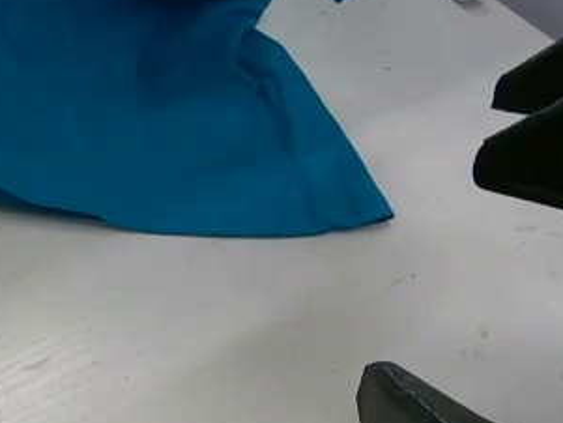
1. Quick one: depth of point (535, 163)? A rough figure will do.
0.22 m or so.
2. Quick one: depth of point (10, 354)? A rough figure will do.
0.31 m or so.
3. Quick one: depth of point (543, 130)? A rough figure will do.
0.21 m or so.
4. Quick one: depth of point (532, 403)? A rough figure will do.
0.39 m or so.
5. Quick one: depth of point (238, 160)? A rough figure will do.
0.44 m or so.
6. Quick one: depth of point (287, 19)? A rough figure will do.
0.58 m or so.
